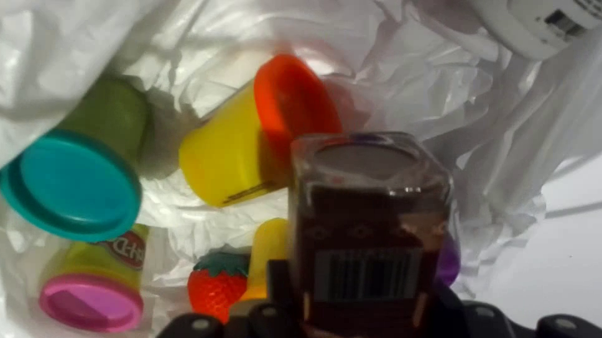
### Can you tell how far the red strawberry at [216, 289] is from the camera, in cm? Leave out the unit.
24.8

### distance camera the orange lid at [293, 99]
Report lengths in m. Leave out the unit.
0.164

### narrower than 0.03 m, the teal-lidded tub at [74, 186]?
No.

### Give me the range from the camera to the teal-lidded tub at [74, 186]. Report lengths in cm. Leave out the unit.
16.6

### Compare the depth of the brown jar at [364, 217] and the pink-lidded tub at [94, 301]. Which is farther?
pink-lidded tub

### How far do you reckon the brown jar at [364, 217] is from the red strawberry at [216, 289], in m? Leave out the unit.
0.144

